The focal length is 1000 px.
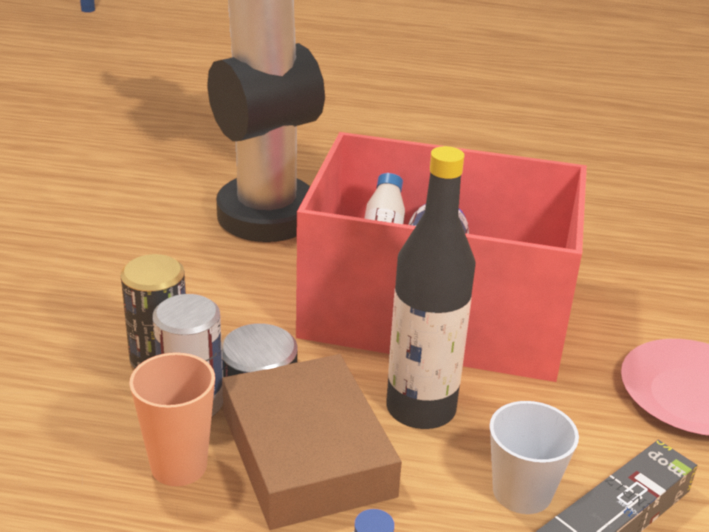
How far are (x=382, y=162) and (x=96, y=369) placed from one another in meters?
0.420

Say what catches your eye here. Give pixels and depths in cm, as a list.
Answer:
- can (257, 349): 108.5 cm

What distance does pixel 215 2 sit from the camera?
2.096m

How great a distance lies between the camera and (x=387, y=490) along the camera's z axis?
37.34 inches

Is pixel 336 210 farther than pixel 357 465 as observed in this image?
Yes

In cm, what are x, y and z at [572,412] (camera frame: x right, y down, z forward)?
(23.3, 15.7, 107.3)

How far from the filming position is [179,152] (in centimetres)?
153.1

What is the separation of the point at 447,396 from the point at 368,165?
0.344 meters

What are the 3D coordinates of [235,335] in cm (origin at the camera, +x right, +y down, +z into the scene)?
(-13.1, 7.7, 110.3)

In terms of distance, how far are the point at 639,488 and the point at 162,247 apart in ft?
2.230

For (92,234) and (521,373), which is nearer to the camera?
(521,373)

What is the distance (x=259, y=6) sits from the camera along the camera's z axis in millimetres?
1186

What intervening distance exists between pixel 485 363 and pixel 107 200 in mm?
602

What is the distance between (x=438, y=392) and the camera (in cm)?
101.6

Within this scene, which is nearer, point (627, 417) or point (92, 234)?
point (627, 417)

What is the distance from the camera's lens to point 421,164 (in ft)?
4.011

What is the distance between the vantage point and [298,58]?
125.6 cm

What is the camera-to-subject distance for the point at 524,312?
1073 mm
